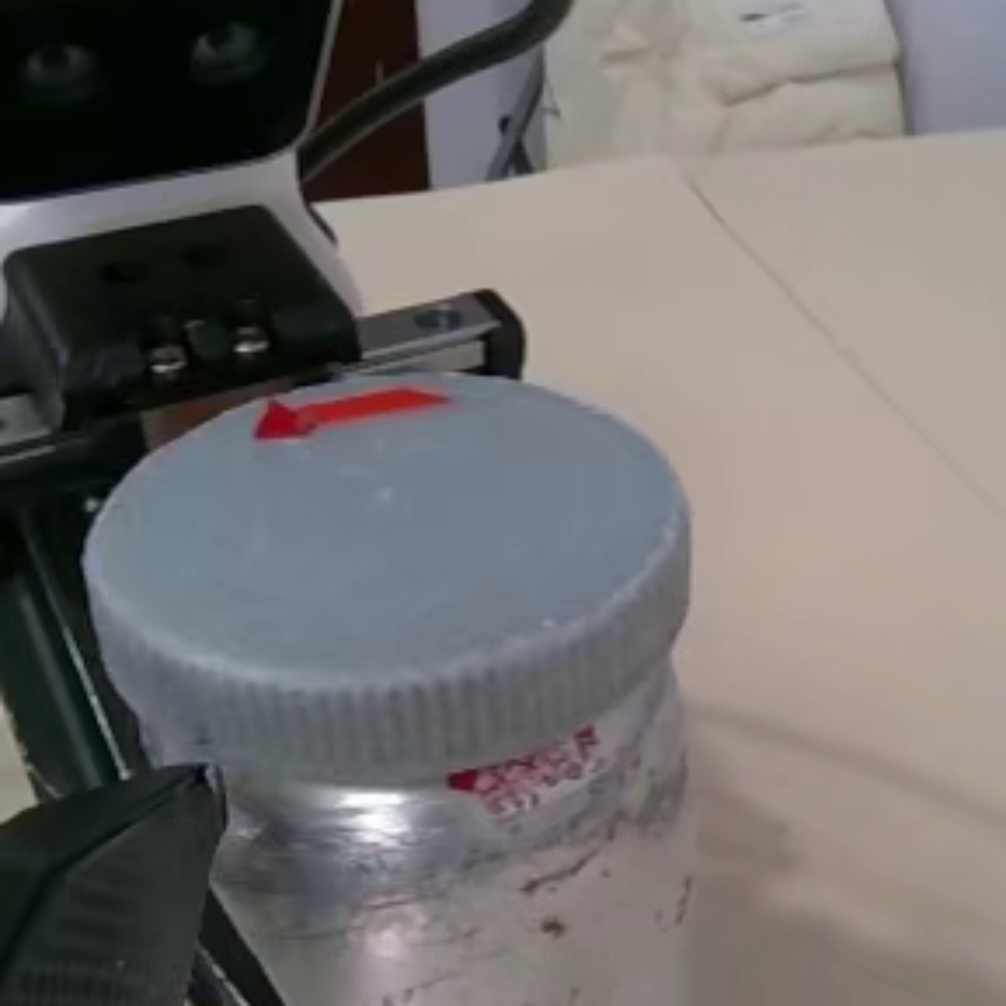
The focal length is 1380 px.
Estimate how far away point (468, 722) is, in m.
0.107
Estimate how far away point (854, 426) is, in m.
0.475
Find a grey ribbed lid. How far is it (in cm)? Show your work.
Position in the image: (415, 593)
Endpoints: (88, 579), (687, 579)
Size in the image = 687 - 88 = 599 px
True size ≈ 5.0 cm
Distance from the camera = focal length * true size / size in the image = 1380 * 5.0 / 599 = 11.5 cm
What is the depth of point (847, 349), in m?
0.522
